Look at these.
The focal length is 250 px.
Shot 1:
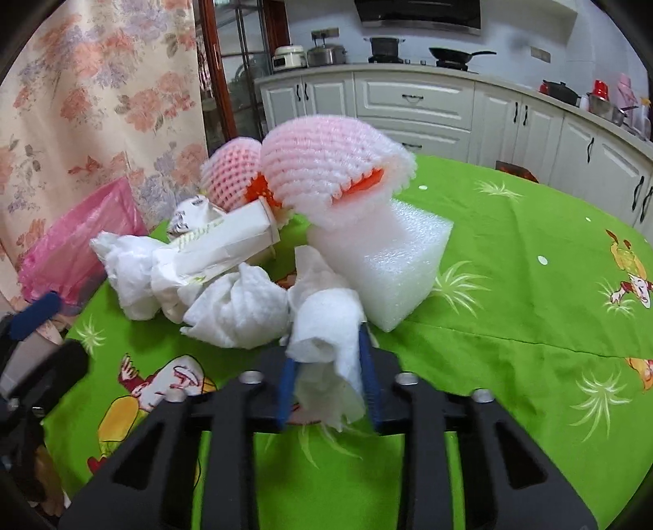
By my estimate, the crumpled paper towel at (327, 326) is 9.9 cm from the camera.
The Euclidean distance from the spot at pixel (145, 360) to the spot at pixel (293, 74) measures 186.6 cm.
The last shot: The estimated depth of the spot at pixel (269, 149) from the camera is 14.2 cm.
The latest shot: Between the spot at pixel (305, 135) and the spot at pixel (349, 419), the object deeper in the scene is the spot at pixel (305, 135).
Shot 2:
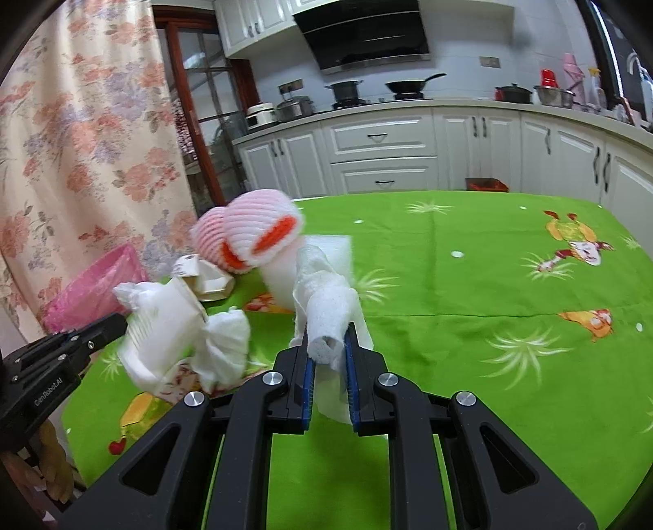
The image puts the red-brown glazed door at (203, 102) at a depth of 162.3 cm.
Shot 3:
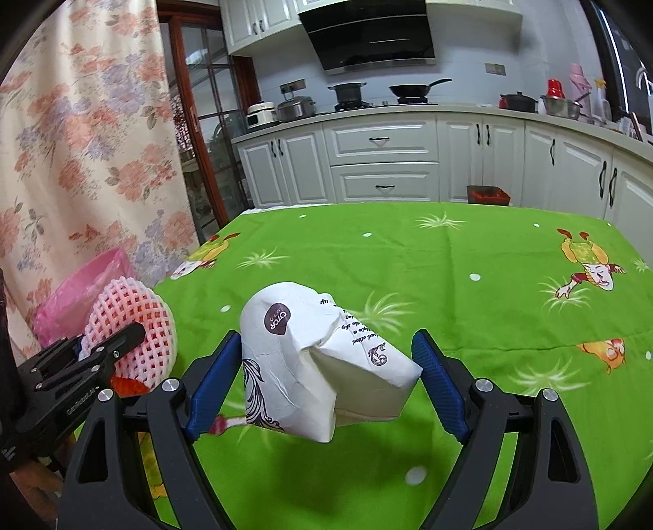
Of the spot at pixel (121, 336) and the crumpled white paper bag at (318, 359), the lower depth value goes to the crumpled white paper bag at (318, 359).
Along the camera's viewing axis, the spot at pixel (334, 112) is 141.1 cm out.
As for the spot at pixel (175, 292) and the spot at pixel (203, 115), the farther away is the spot at pixel (203, 115).
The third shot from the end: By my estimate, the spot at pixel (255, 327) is 12.7 cm from the camera.
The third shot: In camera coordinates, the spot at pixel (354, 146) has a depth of 150.3 cm.
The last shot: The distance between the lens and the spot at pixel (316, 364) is 8.9 cm.
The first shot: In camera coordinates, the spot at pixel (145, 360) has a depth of 14.6 cm.
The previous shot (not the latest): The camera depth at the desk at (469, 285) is 20.8 cm.
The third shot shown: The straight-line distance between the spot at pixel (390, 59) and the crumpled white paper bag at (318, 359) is 213.4 cm.
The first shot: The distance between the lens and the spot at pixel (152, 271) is 12.4 cm.
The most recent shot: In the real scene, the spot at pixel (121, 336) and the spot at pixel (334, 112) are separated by 167.8 cm, point to point.
